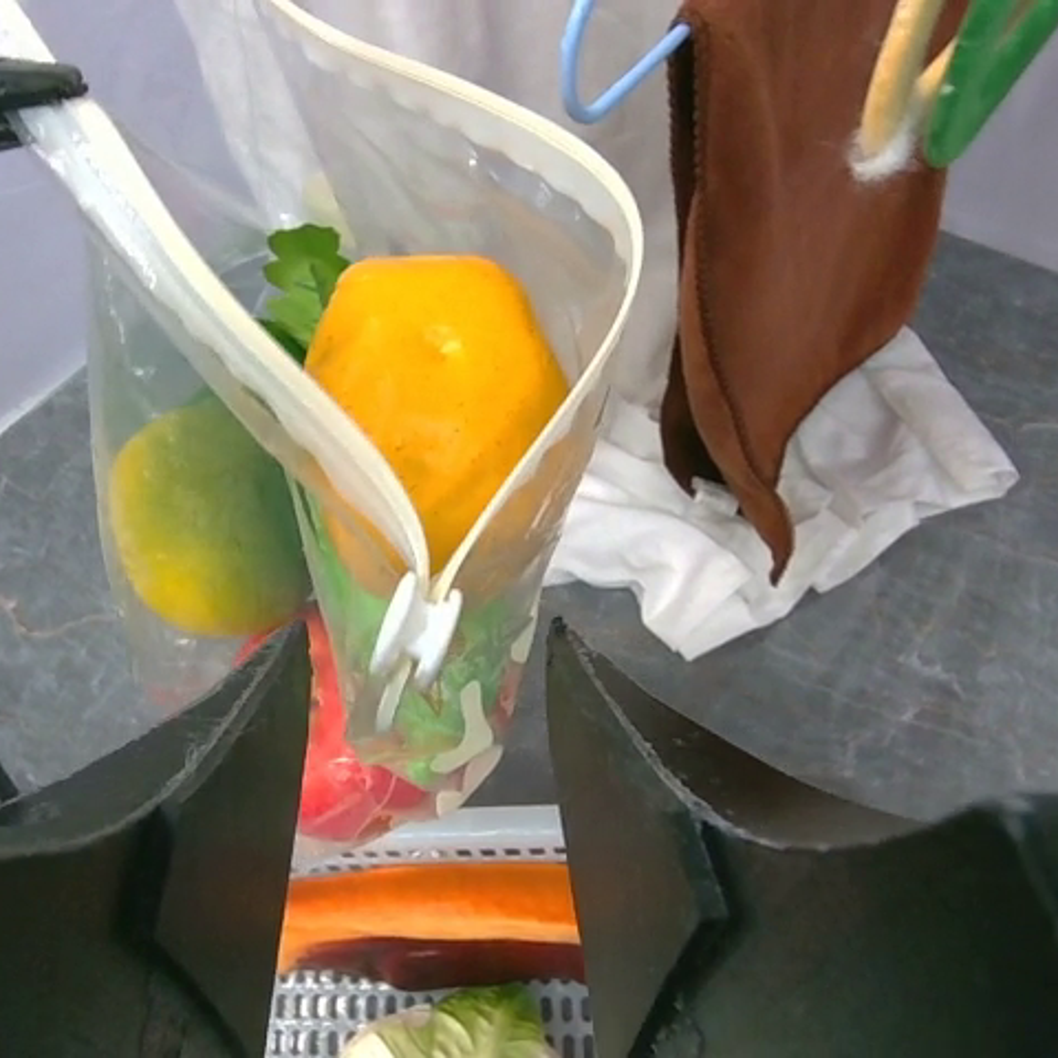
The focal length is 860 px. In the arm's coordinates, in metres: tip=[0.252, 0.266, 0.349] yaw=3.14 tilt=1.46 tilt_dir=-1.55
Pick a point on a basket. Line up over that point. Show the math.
Basket: at (318, 1008)
Going straight down, the gripper lands at: (427, 651)
Offset right in the image: about -0.129 m
Offset up in the image: about -0.024 m
Image right, in the arm's axes = (cos(yaw), sin(yaw)) = (cos(3.14), sin(3.14)) = (-1.000, 0.002)
Image up, in the arm's axes = (-sin(yaw), cos(yaw)) = (-0.002, -1.000)
Move = offset right * image right + offset up * image up = -0.129 * (-1.000, 0.002) + (-0.024) * (-0.002, -1.000) = (0.129, 0.024) m
Goal = tip + move = (0.252, 0.266) + (0.129, 0.024) = (0.381, 0.290) m
Distance to move = sqrt(0.129^2 + 0.024^2) = 0.131 m
Lined up before the move (within 0.02 m)? 0.131 >= 0.02, so no
